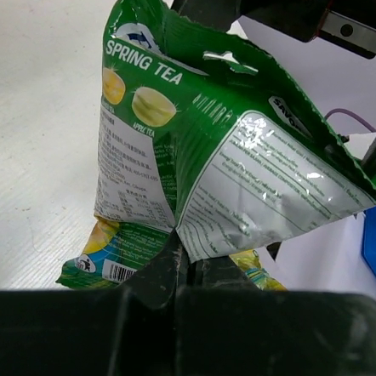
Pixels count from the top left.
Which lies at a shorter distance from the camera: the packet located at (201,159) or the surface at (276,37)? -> The packet located at (201,159)
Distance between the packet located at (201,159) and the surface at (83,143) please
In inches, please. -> Approx. 10.9 inches
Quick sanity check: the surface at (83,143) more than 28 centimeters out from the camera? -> Yep
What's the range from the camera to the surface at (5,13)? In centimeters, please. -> Approx. 33.1 centimeters
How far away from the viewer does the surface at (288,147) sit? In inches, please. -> Approx. 3.9 inches
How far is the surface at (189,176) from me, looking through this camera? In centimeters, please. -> Approx. 10.5 centimeters
